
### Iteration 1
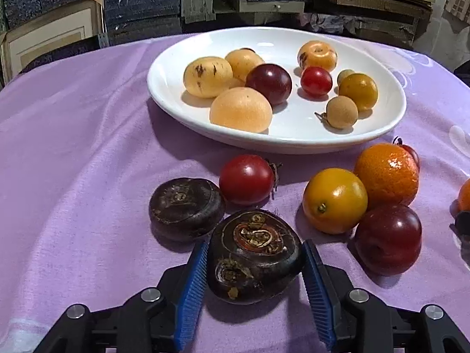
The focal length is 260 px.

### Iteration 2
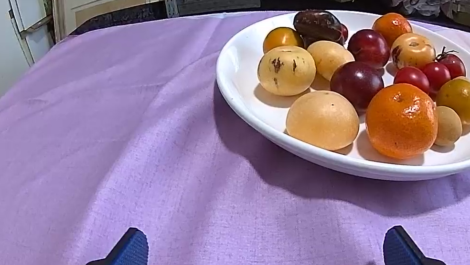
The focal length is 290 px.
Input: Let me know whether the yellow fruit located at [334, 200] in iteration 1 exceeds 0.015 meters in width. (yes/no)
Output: Yes
